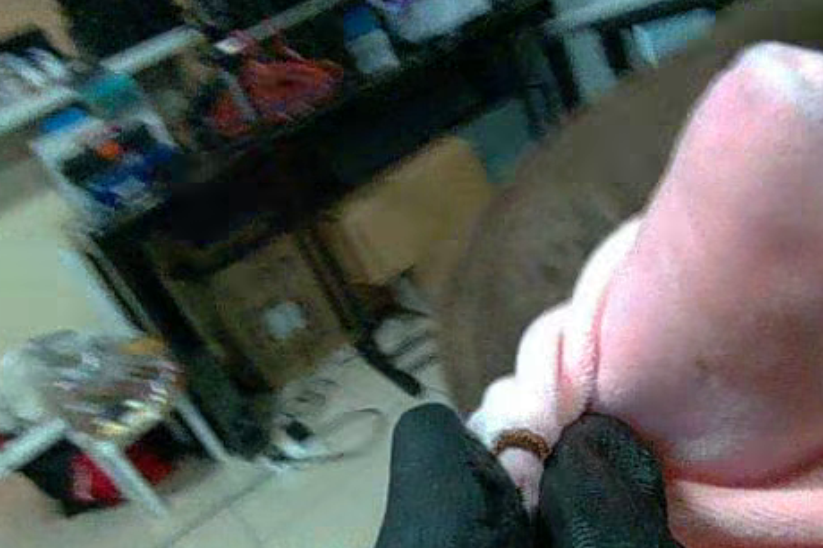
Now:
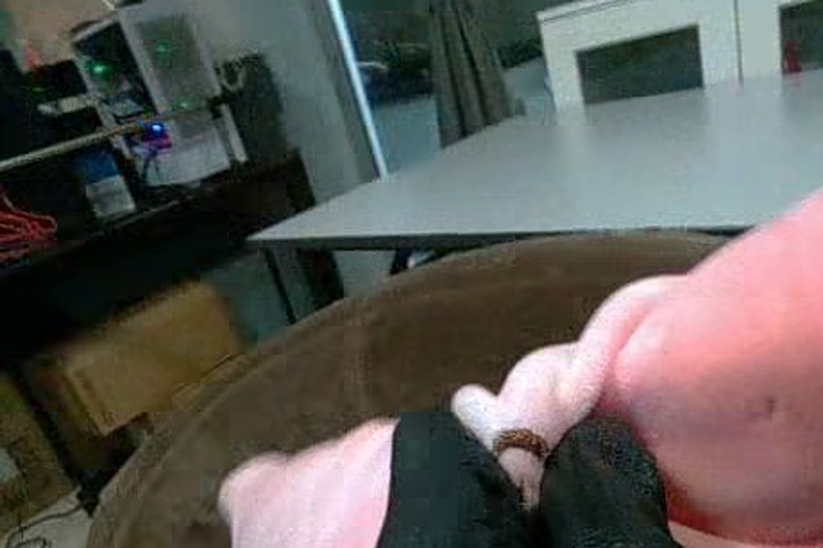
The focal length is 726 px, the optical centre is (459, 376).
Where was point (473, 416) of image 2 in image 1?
on the gripper
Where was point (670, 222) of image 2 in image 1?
out of view
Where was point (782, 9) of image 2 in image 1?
out of view
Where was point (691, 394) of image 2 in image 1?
moved
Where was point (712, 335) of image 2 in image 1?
moved
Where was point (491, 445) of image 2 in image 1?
on the gripper
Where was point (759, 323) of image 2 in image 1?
moved
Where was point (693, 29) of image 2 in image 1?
out of view
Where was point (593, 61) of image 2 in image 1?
out of view
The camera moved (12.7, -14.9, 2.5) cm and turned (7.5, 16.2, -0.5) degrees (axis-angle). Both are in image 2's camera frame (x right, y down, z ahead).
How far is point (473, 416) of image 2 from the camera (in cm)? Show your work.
Match in image 1: it moves with the camera, so can't triangulate
Depth by eye ≈ 9.6 cm
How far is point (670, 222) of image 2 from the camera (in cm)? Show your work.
Match in image 1: out of view, so can't triangulate
Depth by eye ≈ 62.5 cm
